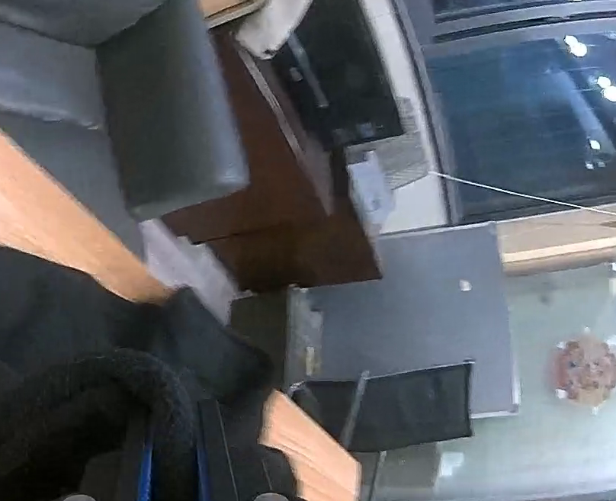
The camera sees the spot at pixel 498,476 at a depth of 1.66 metres.
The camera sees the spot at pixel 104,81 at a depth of 0.75 metres.
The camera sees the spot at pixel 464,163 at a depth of 1.92 metres.
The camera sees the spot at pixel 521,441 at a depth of 1.70 metres.
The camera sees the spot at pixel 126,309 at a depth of 0.28 metres.
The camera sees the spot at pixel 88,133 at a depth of 0.70 metres.
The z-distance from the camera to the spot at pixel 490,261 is 2.04 metres.
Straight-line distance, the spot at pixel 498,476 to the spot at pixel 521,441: 0.17 metres.
